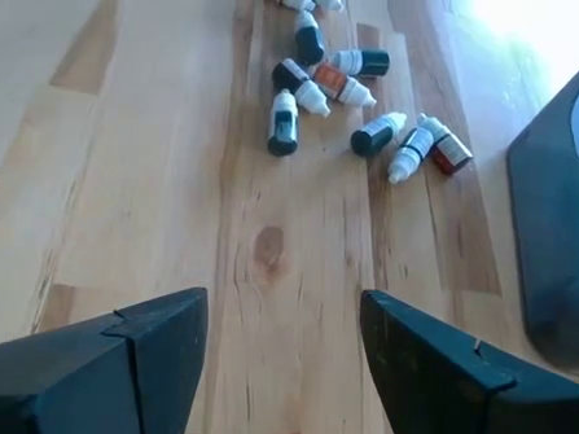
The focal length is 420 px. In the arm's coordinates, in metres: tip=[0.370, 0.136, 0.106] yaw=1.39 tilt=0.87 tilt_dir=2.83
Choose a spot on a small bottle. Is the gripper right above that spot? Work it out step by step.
Small bottle: pixel (376, 135)
Going straight down, the gripper lands at: (236, 380)
Error right in the picture ≈ 0.087 m
Error up in the picture ≈ 0.153 m
Picture right, in the arm's axes = (cos(yaw), sin(yaw)) = (cos(1.39), sin(1.39)) = (0.180, 0.984)
Picture up, in the arm's axes = (-sin(yaw), cos(yaw)) = (-0.984, 0.180)
Move = error right · picture right + error up · picture up = 0.087 · (0.180, 0.984) + 0.153 · (-0.984, 0.180) = (-0.135, 0.113) m
New position = tip + move = (0.370, 0.136) + (-0.135, 0.113) = (0.235, 0.249) m
Length of the move = √((-0.135)² + 0.113²) = 0.176 m
Lined up (within 0.02 m)? 0.176 ≥ 0.02, so no
